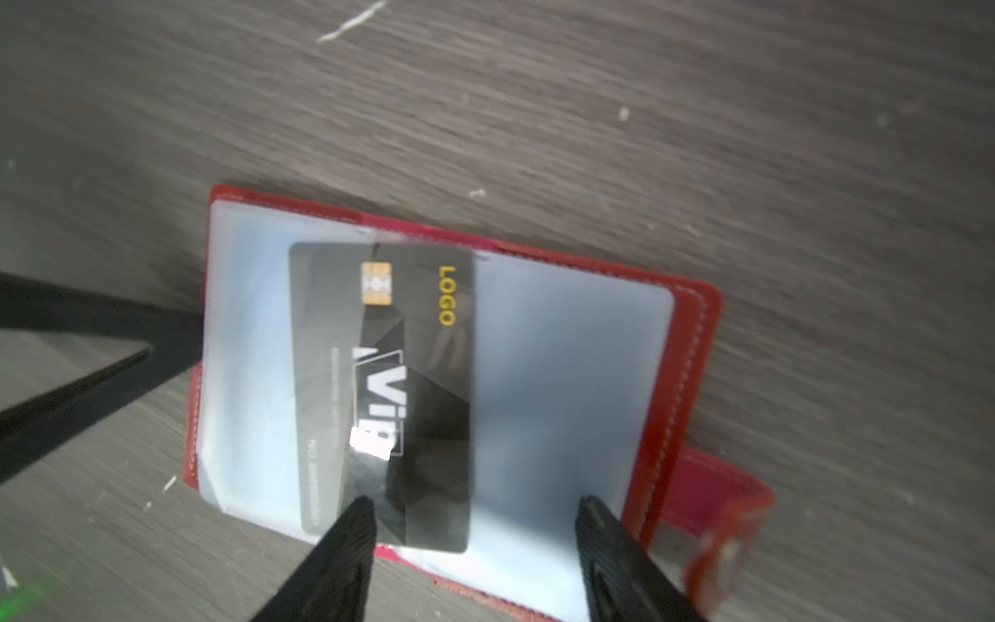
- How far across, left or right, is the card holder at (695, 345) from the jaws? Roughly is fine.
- 2 inches to the right
